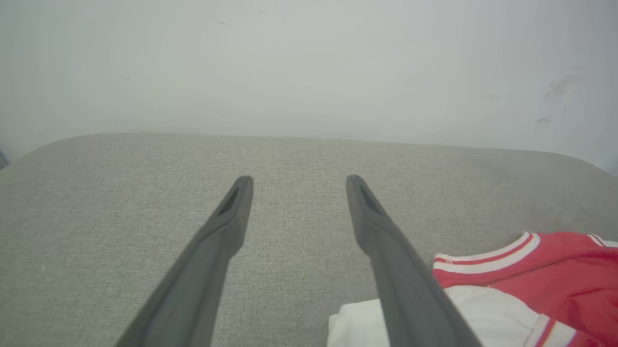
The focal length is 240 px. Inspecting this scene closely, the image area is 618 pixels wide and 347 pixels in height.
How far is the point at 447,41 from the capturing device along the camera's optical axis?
0.492 meters

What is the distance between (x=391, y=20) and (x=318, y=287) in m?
0.503

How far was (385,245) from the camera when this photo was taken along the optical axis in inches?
2.76

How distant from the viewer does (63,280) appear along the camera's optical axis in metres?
0.179

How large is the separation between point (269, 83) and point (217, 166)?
0.868 ft

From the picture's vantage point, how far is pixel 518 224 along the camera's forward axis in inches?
10.74

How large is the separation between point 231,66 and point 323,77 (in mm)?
195

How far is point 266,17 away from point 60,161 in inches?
16.01

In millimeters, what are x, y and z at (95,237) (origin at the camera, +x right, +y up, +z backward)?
(-198, -67, -213)

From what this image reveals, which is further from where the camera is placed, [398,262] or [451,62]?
[451,62]

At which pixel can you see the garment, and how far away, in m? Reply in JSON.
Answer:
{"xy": [531, 270], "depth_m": 0.208}

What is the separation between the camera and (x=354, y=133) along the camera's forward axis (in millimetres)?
597

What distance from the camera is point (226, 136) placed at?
1.388 ft

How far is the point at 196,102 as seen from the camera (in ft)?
1.712

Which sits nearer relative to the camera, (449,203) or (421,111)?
(449,203)

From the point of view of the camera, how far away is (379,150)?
40.6 cm

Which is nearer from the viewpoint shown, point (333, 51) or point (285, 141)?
point (285, 141)

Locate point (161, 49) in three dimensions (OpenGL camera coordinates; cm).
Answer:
(-28.6, 23.2, -45.7)
